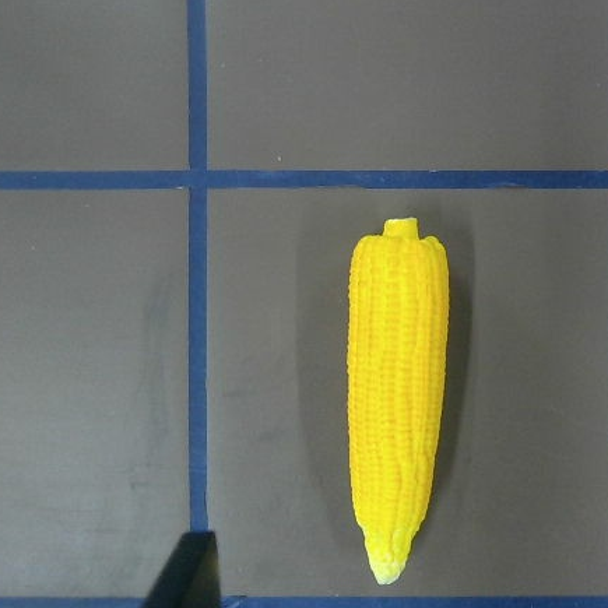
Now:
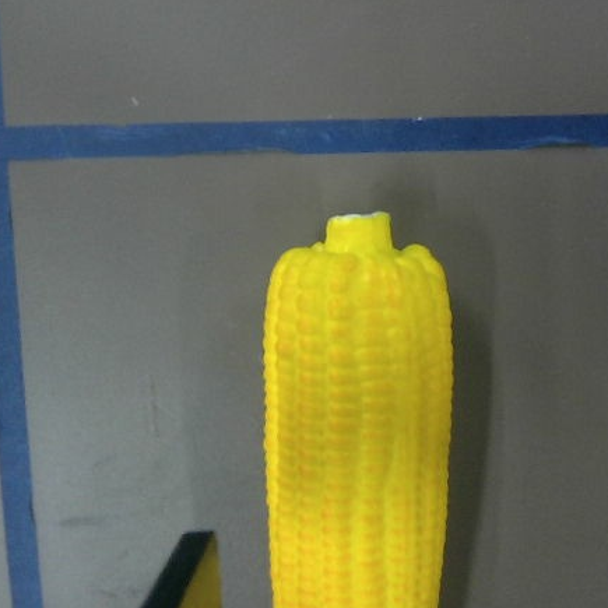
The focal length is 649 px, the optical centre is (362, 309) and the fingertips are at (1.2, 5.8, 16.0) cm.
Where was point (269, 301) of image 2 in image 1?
[355, 262]
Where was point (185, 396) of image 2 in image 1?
[297, 322]
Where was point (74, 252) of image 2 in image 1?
[240, 240]
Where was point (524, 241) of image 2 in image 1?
[490, 238]
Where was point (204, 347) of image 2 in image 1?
[310, 293]
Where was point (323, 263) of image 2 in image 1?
[384, 242]
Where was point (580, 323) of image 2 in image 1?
[521, 285]
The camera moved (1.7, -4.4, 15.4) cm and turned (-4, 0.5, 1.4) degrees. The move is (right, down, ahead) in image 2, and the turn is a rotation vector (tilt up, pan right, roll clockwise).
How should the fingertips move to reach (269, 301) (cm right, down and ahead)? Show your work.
In image 1: (355, 262)
Lens distortion: small
With the camera's turn undone = (355, 262) rotated by (4, -0.5, -1.4) degrees = (348, 216)
Disparity in y = 216 - 301 = -85 px
Pixels from centre = 216 - 309 = -93 px
Depth = (focal length · move down - pixels from centre · move ahead) / disparity = (649 · (-4.4) - (-93) · 15.4) / (-85) = (-2855.6 - (-1432.2)) / (-85) = -1423.4 / (-85) = 16.7 cm
Right of the camera = (x - centre x) · depth / focal length = (269 - 362) · 16.7 / 649 = -2.4 cm
Down from the camera = (y - centre y) · depth / focal length = (301 - 309) · 16.7 / 649 = -0.2 cm
Offset = (right, down, depth) - fingertips = (-2.4, -0.2, 16.7) - (1.2, 5.8, 16.0) = (-3.6, -6.0, 0.7) cm
Between the fingers? no
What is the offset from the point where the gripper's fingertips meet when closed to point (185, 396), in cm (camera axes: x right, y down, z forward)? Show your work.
In image 1: (297, 322)
Lens distortion: small
With the camera's turn undone = (297, 322) rotated by (4, -0.5, -1.4) degrees = (291, 278)
Disparity in y = 278 - 396 = -118 px
Pixels from centre = 278 - 309 = -31 px
Depth = (focal length · move down - pixels from centre · move ahead) / disparity = (649 · (-4.4) - (-31) · 15.4) / (-118) = (-2855.6 - (-477.4)) / (-118) = -2378.2 / (-118) = 20.2 cm
Right of the camera = (x - centre x) · depth / focal length = (185 - 362) · 20.2 / 649 = -5.5 cm
Down from the camera = (y - centre y) · depth / focal length = (396 - 309) · 20.2 / 649 = 2.7 cm
Offset = (right, down, depth) - fingertips = (-5.5, 2.7, 20.2) - (1.2, 5.8, 16.0) = (-6.7, -3.1, 4.2) cm
Between the fingers? no
